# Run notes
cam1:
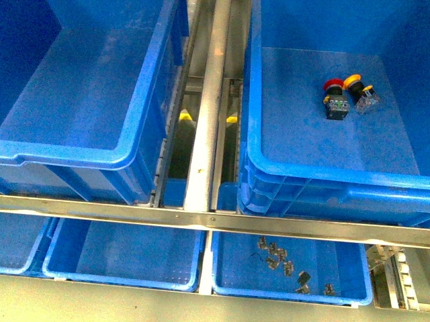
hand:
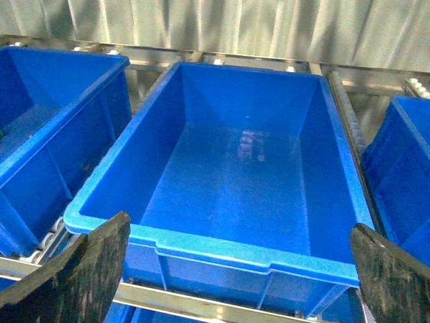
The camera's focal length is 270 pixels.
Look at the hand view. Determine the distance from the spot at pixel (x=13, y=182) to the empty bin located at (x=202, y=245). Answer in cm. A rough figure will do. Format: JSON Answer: {"estimate_cm": 29}
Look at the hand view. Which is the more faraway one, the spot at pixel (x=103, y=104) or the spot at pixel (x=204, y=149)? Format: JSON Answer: {"estimate": "spot at pixel (x=204, y=149)"}
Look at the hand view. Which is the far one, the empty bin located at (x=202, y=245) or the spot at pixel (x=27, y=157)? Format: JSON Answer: {"estimate": "spot at pixel (x=27, y=157)"}
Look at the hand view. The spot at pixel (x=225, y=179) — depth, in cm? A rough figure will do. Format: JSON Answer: {"estimate_cm": 59}
